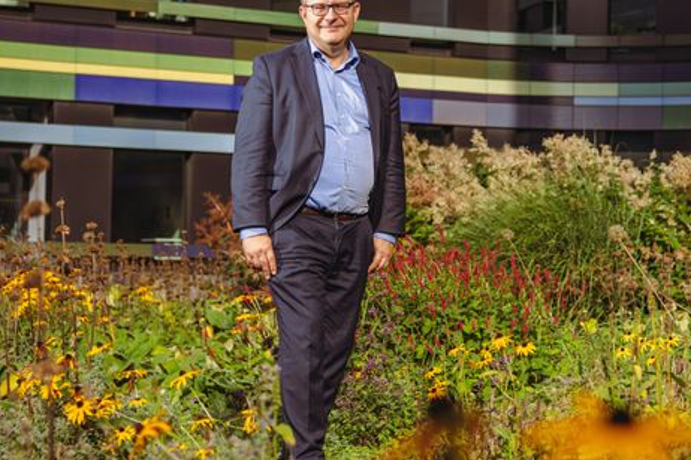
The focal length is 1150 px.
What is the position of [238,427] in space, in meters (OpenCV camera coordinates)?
(-0.51, 0.96, 5.65)

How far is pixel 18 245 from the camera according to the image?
898cm

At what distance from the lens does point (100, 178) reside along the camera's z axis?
55.0ft

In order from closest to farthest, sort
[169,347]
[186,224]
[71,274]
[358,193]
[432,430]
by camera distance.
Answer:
[432,430], [358,193], [169,347], [71,274], [186,224]

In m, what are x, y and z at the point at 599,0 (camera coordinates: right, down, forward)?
(4.28, -3.89, 19.06)

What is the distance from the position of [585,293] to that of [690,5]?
1147 cm

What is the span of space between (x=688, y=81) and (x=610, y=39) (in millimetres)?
1503

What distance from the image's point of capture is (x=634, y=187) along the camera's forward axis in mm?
10851

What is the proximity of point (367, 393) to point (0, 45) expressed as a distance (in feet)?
38.3

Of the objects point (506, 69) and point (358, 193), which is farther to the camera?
point (506, 69)

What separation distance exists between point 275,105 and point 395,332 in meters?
2.55

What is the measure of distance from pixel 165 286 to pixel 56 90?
7.44m

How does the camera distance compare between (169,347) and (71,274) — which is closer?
(169,347)

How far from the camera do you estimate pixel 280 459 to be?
5.17 m

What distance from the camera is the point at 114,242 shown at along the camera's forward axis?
16765mm

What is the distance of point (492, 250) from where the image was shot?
968 cm

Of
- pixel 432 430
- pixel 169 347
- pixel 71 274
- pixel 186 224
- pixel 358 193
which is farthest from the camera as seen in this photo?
pixel 186 224

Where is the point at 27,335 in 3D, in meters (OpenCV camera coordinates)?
(-2.04, 0.68, 7.75)

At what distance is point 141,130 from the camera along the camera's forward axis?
17.1m

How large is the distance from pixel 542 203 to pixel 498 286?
8.10 ft

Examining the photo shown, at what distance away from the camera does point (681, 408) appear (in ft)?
16.6

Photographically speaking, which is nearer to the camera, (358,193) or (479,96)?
(358,193)

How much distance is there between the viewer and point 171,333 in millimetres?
7914
